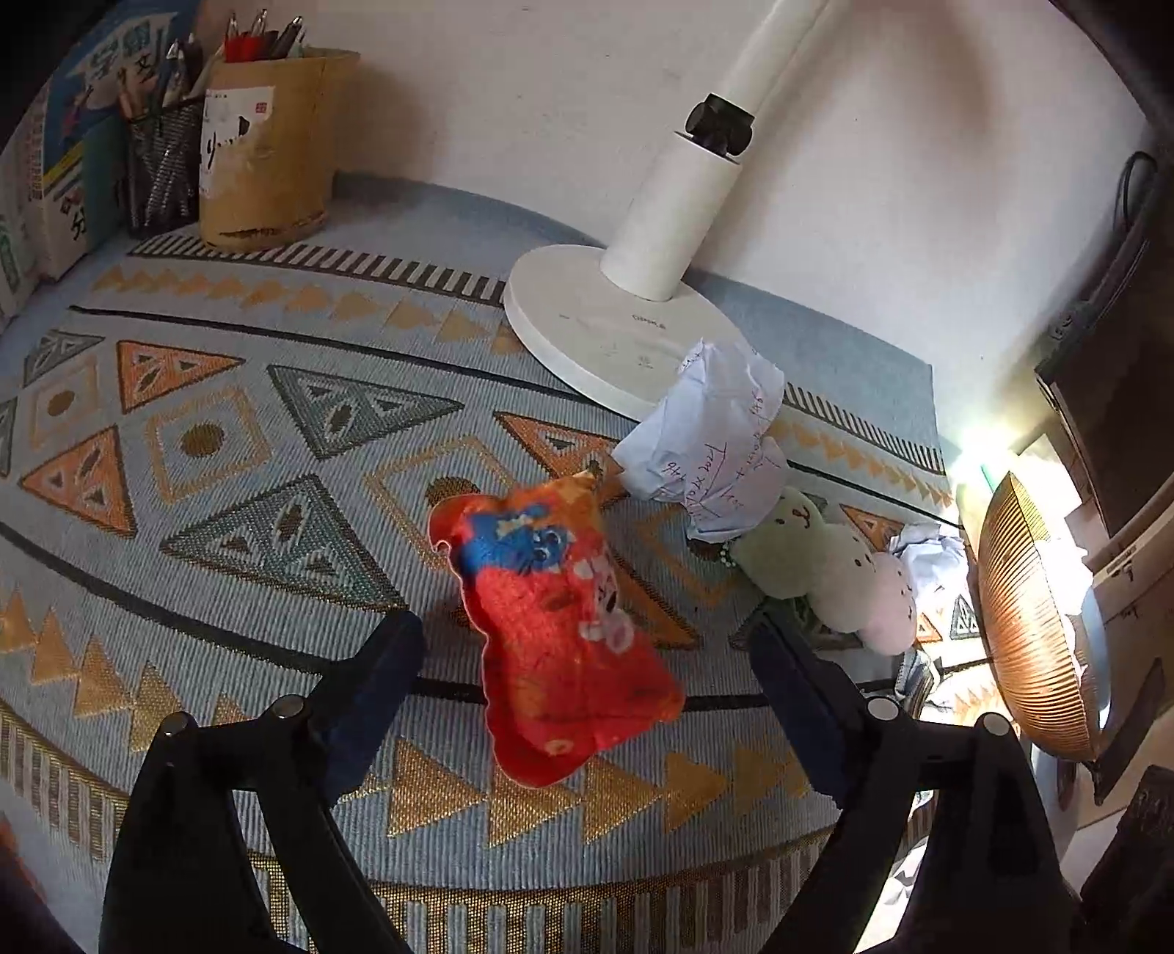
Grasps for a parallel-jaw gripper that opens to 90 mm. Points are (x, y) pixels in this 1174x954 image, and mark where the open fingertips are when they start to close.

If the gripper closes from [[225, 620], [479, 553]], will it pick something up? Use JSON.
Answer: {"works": false, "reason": "finger_hits_object"}

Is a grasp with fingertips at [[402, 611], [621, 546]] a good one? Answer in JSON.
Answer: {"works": true}

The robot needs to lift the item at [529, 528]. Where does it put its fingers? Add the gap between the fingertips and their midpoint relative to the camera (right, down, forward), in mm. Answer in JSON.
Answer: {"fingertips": [[404, 658], [640, 575]], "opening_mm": 80, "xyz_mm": [-14, 37, 128]}

